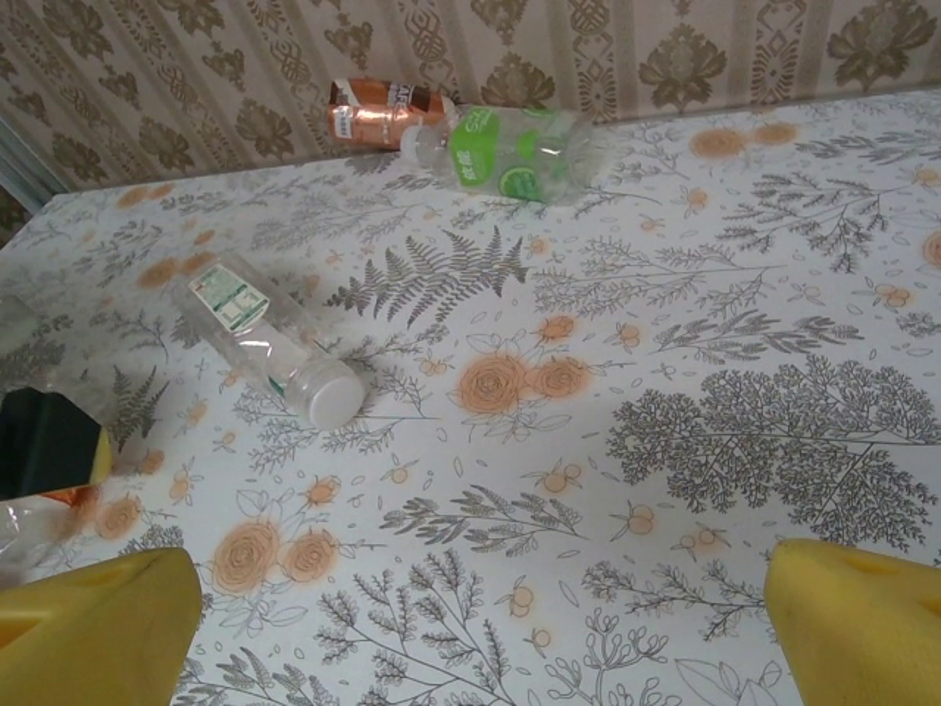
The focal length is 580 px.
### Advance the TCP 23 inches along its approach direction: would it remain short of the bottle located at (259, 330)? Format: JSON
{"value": false}

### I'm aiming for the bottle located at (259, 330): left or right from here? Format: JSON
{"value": "left"}

